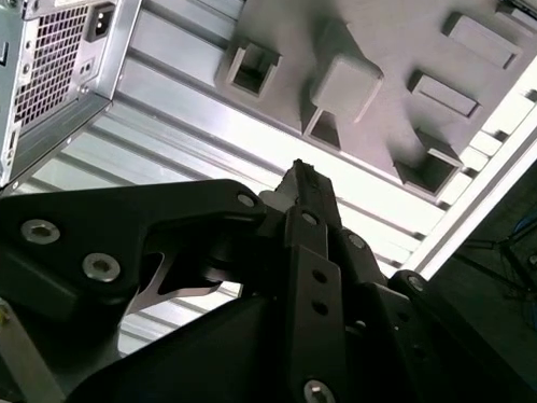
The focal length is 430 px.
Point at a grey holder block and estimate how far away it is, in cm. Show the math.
Pixel: (497, 51)
Endpoints: (448, 20), (514, 60)
Size in pixels = sqrt((514 - 448)^2 + (60 - 20)^2) = 77 px
Real size: about 6.0 cm
Depth = focal length * real size / size in pixels = 430 * 6.0 / 77 = 33.5 cm
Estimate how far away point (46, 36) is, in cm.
23.0
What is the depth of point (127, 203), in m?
0.093
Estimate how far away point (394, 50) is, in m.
0.328
